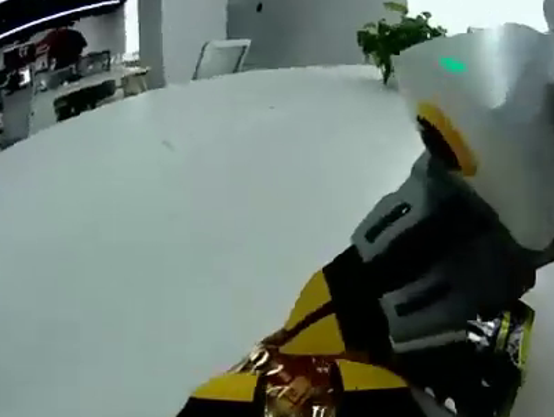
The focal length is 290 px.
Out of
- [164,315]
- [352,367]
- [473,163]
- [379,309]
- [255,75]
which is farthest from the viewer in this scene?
[255,75]

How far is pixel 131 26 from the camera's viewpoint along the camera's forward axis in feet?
14.649

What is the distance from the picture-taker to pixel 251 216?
0.877 ft

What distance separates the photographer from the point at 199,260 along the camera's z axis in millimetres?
219

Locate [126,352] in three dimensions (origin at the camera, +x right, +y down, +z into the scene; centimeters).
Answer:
(-9.7, 8.9, 14.9)

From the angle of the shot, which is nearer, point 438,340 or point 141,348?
point 438,340

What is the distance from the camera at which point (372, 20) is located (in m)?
2.118

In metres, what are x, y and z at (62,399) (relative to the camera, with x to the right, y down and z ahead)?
(-0.136, 0.115, 0.113)

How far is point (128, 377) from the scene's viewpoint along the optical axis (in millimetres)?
135

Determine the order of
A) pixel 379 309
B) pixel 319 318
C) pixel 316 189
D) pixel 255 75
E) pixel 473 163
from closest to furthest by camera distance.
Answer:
pixel 473 163 → pixel 379 309 → pixel 319 318 → pixel 316 189 → pixel 255 75

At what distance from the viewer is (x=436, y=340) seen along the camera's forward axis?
0.094m

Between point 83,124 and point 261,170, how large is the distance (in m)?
0.581

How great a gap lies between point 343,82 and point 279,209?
2.642ft

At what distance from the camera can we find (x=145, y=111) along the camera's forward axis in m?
0.630

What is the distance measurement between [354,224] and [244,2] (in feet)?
12.132

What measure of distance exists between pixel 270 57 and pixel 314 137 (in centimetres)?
308.0

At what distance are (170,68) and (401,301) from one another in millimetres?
2883

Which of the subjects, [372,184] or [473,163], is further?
[372,184]

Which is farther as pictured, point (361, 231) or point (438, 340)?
point (361, 231)

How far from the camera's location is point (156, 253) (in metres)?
0.226

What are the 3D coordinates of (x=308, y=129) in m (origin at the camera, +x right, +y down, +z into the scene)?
(0.051, -0.133, 0.471)

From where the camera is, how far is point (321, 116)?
536 millimetres

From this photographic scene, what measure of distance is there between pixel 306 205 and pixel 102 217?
8.47 inches
